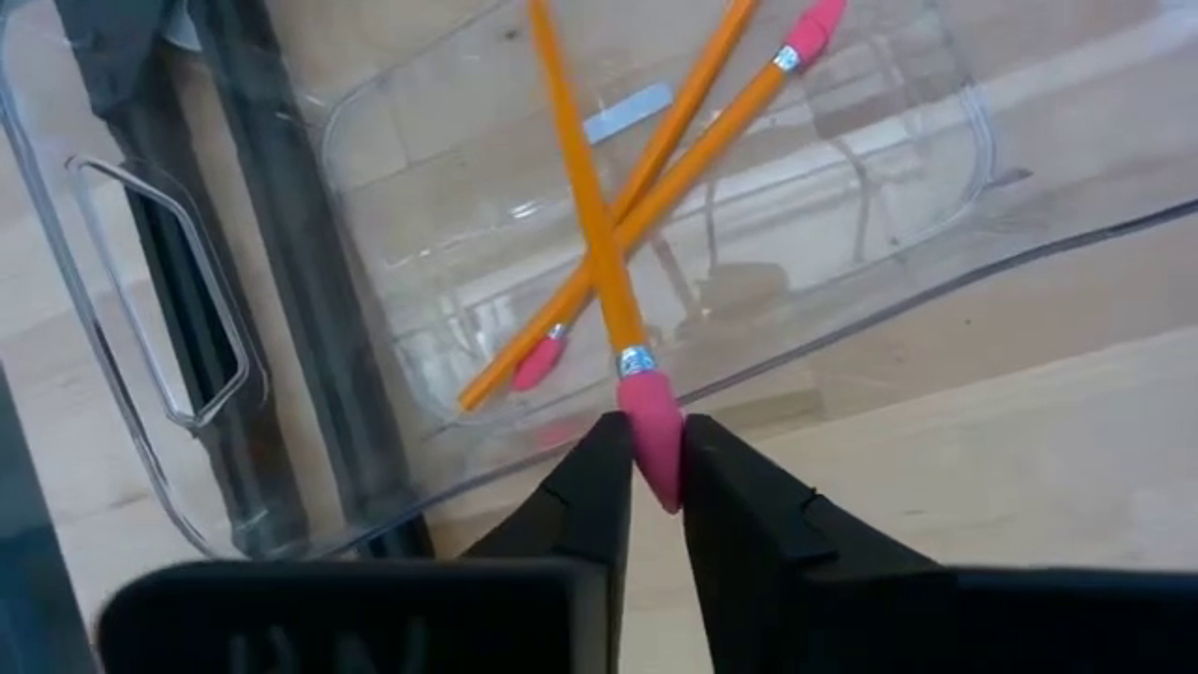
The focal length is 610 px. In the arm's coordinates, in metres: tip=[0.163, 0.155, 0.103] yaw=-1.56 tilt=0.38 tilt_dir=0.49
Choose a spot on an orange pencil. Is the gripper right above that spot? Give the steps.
Orange pencil: pixel (656, 414)
Going straight down, the gripper lands at: (692, 390)
Gap right in the picture ~ 0.000 m
Gap up in the picture ~ 0.007 m (as if seen from straight overhead; perspective puts the point's pixel below the landing spot)
Picture right, in the arm's axes = (cos(yaw), sin(yaw)) = (cos(-1.56), sin(-1.56)) = (0.011, -1.000)
Picture up, in the arm's axes = (-sin(yaw), cos(yaw)) = (1.000, 0.011)
Move = gap right * picture right + gap up * picture up = 0.000 * (0.011, -1.000) + 0.007 * (1.000, 0.011) = (0.007, 0.000) m
Goal = tip + move = (0.163, 0.155) + (0.007, 0.000) = (0.170, 0.155) m
Length of the move = sqrt(0.007**2 + 0.000**2) = 0.007 m
Lined up (within 0.02 m)? 0.007 < 0.02, so yes
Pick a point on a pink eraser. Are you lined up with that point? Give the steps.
Pink eraser: pixel (534, 367)
Going straight down, the gripper lands at: (692, 390)
Gap right in the picture ~ -0.061 m
Gap up in the picture ~ 0.008 m
Picture right, in the arm's axes = (cos(yaw), sin(yaw)) = (cos(-1.56), sin(-1.56)) = (0.011, -1.000)
Picture up, in the arm's axes = (-sin(yaw), cos(yaw)) = (1.000, 0.011)
Move = gap right * picture right + gap up * picture up = -0.061 * (0.011, -1.000) + 0.008 * (1.000, 0.011) = (0.007, 0.061) m
Goal = tip + move = (0.163, 0.155) + (0.007, 0.061) = (0.170, 0.216) m
Length of the move = sqrt(0.007**2 + 0.061**2) = 0.061 m
Lined up (within 0.02 m)? 0.061 >= 0.02, so no
